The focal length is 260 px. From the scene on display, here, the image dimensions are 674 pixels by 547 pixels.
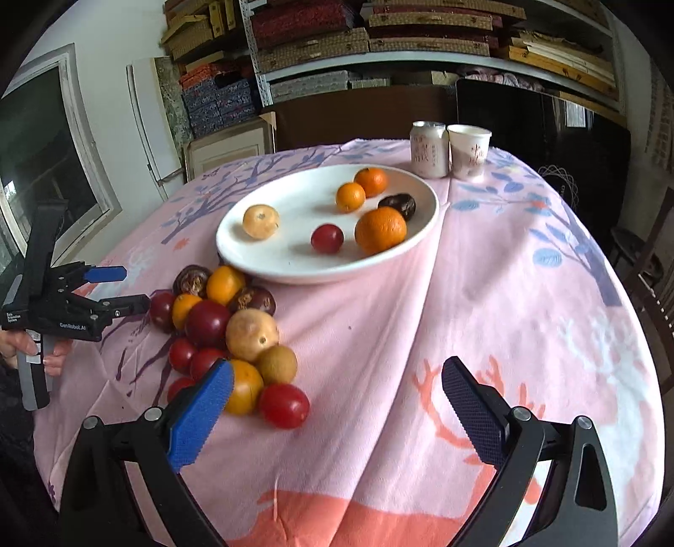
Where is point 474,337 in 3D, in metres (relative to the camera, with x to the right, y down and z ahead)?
(0.097, 0.036, 0.166)

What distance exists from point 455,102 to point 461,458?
1.207m

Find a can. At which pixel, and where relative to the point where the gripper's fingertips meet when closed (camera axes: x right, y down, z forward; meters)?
(429, 150), offset (0.138, -0.248, 0.214)

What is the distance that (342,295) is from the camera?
0.223 metres

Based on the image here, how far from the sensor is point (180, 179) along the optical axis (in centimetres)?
132.3

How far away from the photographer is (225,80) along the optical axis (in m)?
1.079

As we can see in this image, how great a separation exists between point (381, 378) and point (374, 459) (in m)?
0.054

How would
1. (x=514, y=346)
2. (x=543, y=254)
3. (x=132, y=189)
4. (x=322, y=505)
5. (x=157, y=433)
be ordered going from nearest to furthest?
(x=157, y=433) → (x=322, y=505) → (x=514, y=346) → (x=543, y=254) → (x=132, y=189)

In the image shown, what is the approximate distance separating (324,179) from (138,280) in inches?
12.91

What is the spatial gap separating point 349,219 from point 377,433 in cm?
23.8

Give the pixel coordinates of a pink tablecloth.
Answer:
(485,295)

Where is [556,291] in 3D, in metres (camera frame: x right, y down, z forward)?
(0.195, 0.004, 0.172)

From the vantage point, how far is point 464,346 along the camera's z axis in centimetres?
16.3

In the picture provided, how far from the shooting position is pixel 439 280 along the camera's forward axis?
21.3 cm

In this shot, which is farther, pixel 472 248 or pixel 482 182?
pixel 482 182

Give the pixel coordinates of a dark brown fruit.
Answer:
[398, 205]

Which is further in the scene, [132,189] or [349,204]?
[132,189]

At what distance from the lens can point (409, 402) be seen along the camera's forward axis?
0.144 metres

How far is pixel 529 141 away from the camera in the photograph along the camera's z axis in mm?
728

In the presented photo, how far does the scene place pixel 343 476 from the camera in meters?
0.117

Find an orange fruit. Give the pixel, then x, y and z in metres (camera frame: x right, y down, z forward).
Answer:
(247, 387), at (-0.056, 0.061, 0.143)
